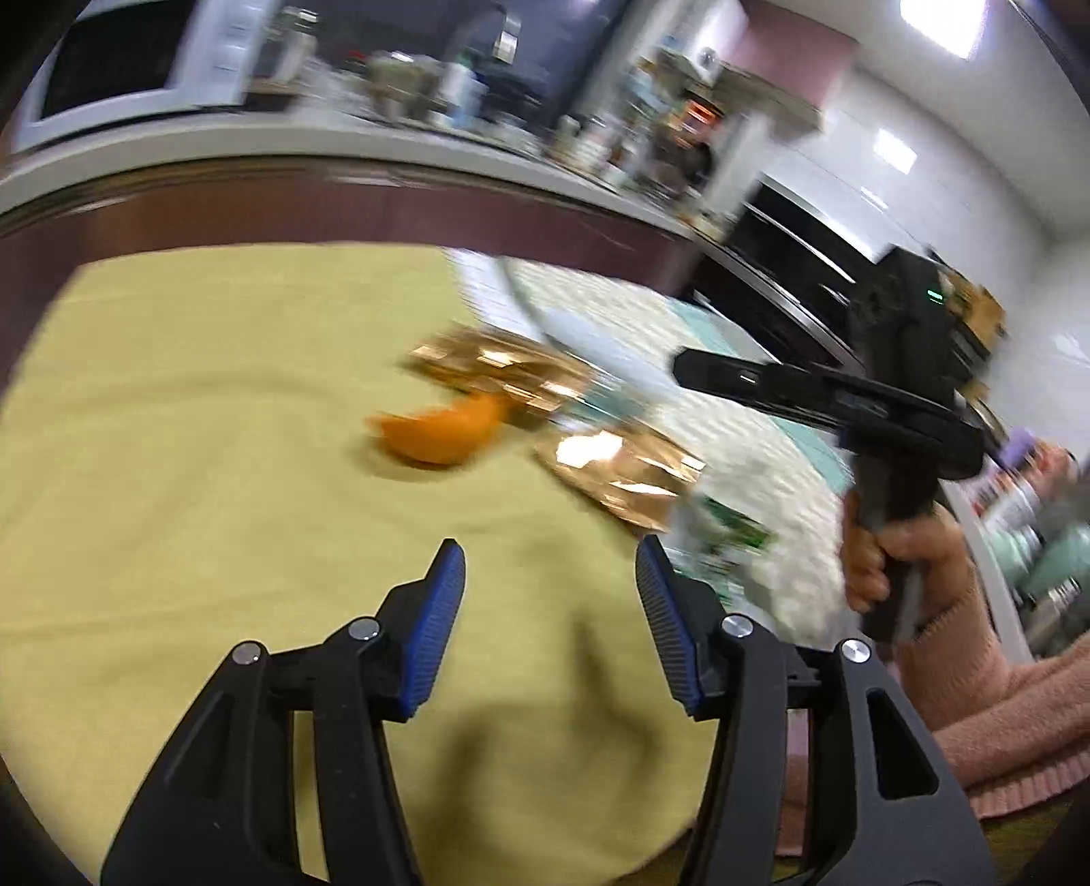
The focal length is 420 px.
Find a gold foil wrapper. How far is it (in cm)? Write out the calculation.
Position in the image: (630, 469)
Endpoints: (552, 423), (677, 498)
Size in the image = √((677 - 552)² + (498 - 423)²) = 146 px
Actual size ≈ 9.0 cm
Depth = focal length · actual size / size in the image = 420 · 9.0 / 146 = 25.9 cm
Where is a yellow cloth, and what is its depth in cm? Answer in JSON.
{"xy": [198, 493], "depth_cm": 12.4}
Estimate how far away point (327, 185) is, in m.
0.46
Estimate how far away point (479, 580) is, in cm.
16.2
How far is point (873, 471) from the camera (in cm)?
15.9
